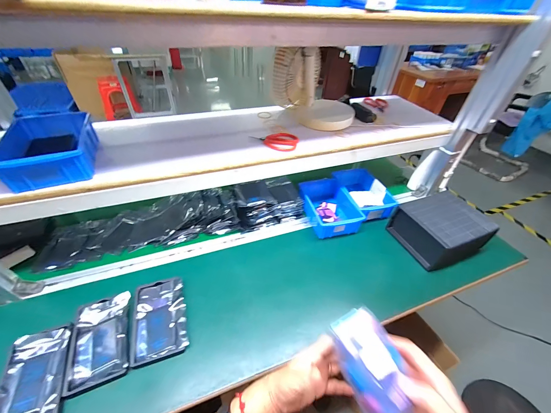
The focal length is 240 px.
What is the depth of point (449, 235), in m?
0.606
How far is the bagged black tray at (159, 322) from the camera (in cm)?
48.2
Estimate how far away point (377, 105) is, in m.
0.827
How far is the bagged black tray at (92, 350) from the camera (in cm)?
44.9
